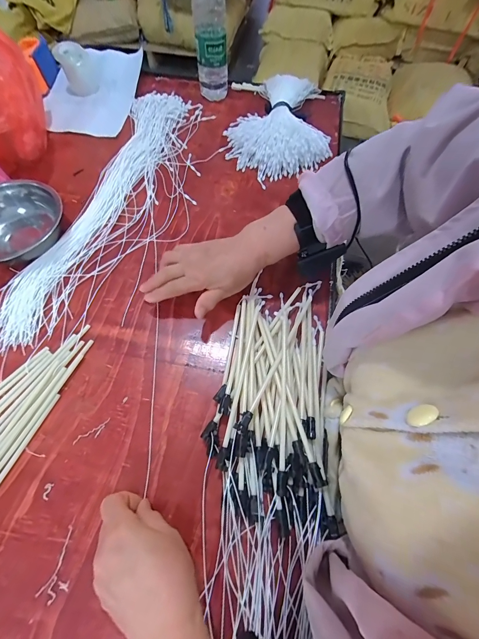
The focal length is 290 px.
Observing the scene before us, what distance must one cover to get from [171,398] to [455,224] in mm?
341

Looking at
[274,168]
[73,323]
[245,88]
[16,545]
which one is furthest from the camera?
[245,88]

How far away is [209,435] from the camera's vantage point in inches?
13.06

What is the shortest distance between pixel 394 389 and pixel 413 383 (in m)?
0.016

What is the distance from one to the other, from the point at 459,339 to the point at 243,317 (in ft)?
0.833

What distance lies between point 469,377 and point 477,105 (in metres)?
0.239

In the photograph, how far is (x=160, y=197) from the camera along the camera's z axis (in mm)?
523

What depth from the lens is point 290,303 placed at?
415 millimetres

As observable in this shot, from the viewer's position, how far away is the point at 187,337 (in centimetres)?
40.7

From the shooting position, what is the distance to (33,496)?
1.052 ft

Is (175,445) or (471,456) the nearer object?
(471,456)

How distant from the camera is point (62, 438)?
0.347 m

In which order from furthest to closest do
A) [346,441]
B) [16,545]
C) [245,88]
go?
1. [245,88]
2. [16,545]
3. [346,441]

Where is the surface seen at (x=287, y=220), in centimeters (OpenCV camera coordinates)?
(6.0, -12.4, 35.7)

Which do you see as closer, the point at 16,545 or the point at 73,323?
the point at 16,545

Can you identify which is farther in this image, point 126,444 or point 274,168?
point 274,168

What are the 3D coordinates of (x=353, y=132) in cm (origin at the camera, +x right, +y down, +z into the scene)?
(65.4, -107.1, 163.3)

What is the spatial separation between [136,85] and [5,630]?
90.9cm

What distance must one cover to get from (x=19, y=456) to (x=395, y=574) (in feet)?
1.285

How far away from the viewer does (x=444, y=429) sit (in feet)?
0.617

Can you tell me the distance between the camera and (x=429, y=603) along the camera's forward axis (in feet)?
0.522

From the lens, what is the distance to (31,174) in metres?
0.533

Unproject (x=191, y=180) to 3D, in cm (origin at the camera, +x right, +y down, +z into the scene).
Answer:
(-9.2, -26.5, 54.4)
